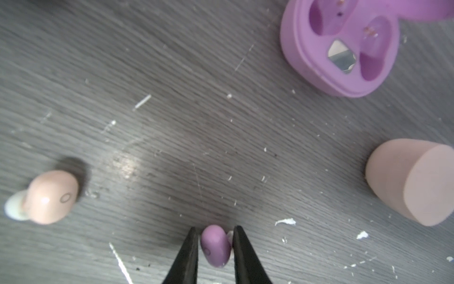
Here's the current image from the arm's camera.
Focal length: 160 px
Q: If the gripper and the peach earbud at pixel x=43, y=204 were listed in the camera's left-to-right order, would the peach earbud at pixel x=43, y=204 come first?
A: yes
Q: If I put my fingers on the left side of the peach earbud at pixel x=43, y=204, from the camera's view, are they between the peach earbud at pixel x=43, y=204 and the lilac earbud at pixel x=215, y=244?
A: no
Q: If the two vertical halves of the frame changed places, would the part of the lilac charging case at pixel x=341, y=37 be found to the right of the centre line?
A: no
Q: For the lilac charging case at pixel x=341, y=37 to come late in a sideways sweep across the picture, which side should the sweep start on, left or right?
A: left
